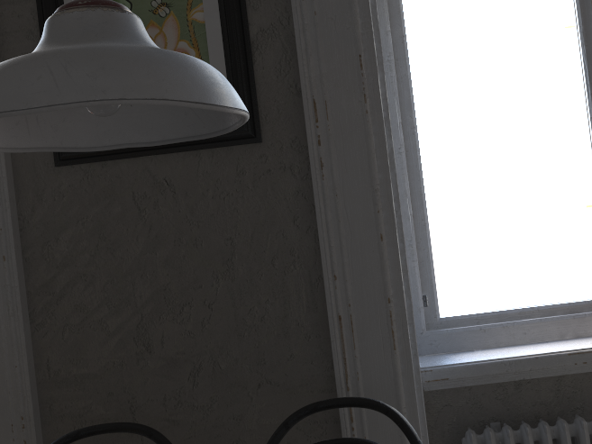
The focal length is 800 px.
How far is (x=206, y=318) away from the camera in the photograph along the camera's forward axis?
2.03m

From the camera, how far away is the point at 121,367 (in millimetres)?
2057

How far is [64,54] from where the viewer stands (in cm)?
95

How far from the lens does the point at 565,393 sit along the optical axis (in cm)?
213

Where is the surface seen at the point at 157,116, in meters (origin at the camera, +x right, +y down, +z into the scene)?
(-0.21, -0.16, 1.26)

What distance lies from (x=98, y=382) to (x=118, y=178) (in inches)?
20.1

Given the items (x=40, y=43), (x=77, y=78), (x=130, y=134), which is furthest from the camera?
(x=130, y=134)

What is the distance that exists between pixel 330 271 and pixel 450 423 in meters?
0.59

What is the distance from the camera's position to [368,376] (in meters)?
1.95

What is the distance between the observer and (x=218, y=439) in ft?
6.64

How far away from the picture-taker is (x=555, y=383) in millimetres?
2130

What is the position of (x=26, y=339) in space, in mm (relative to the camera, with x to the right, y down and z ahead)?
(-660, 289, 2062)

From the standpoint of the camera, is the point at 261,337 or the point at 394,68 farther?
the point at 394,68

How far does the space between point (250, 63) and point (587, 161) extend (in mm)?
4360

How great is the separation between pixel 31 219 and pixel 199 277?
0.45 metres

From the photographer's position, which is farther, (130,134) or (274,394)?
(274,394)

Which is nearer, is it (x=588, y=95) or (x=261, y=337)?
(x=261, y=337)

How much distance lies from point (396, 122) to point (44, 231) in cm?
101

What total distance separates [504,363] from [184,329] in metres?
0.84

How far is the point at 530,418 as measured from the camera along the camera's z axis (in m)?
2.14

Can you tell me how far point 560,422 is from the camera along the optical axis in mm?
2049

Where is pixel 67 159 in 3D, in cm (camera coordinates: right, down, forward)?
(-57, -16, 207)

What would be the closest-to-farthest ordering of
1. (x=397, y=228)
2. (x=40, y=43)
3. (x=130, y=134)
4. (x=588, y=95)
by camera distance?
(x=40, y=43)
(x=130, y=134)
(x=397, y=228)
(x=588, y=95)
